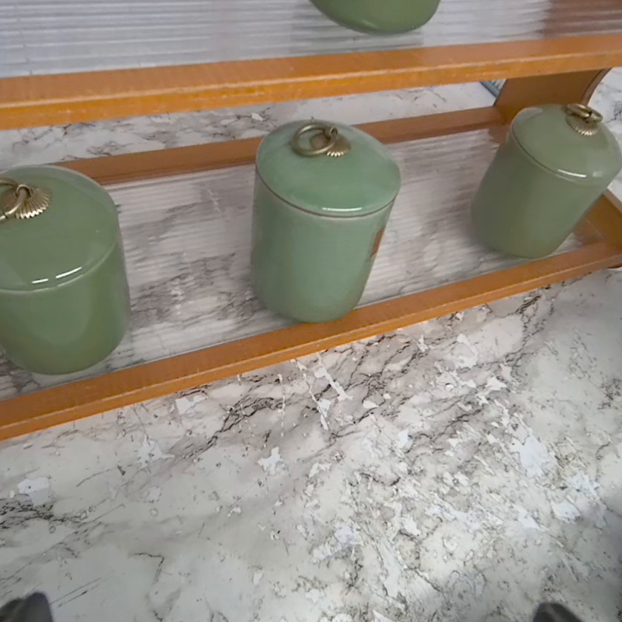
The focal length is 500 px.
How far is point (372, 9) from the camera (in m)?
0.23
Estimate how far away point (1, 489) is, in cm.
26.0
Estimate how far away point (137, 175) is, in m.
0.37
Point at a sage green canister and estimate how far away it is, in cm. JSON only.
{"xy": [557, 163], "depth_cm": 31.6}
